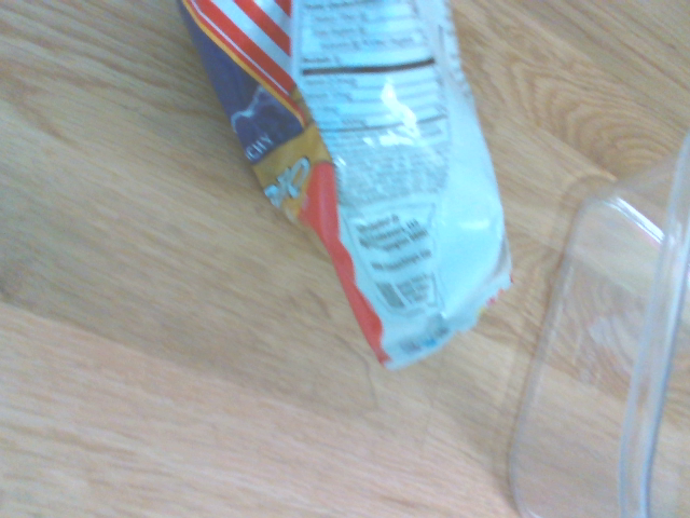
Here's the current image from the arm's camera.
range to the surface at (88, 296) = 8.3 in.
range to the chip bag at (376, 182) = 8.1 in.
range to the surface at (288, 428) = 9.2 in.
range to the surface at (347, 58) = 7.8 in.
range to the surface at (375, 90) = 8.0 in.
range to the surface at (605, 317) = 12.5 in.
